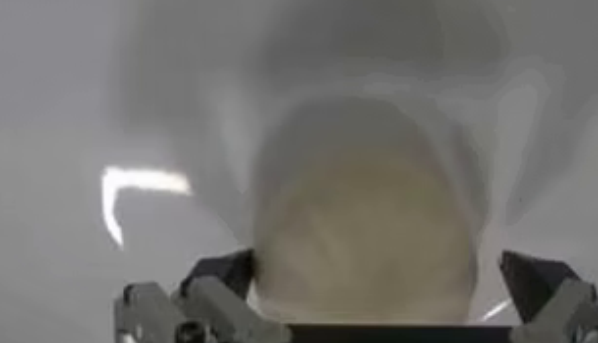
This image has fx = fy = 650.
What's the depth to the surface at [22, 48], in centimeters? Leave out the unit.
22.1

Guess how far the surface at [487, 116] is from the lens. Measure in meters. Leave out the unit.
0.233

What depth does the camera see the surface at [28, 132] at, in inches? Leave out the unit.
9.0

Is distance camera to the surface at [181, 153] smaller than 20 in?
Yes

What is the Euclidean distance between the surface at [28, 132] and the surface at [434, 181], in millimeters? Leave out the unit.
145

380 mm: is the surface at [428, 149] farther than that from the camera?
No

